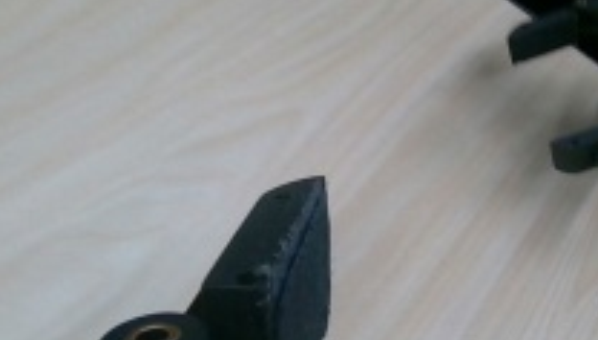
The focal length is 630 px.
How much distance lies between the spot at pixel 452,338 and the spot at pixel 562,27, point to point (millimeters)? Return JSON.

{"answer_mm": 188}

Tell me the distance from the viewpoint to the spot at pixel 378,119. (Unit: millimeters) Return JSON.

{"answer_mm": 341}

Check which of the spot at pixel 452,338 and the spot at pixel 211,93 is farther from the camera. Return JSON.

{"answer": "spot at pixel 211,93"}

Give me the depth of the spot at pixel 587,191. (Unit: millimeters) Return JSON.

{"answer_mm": 344}

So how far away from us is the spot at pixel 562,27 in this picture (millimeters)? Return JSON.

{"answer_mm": 335}

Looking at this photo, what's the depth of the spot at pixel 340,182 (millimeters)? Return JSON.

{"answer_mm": 308}

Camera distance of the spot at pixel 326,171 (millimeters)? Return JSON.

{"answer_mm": 310}

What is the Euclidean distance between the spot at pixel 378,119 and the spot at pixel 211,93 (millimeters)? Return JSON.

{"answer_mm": 87}

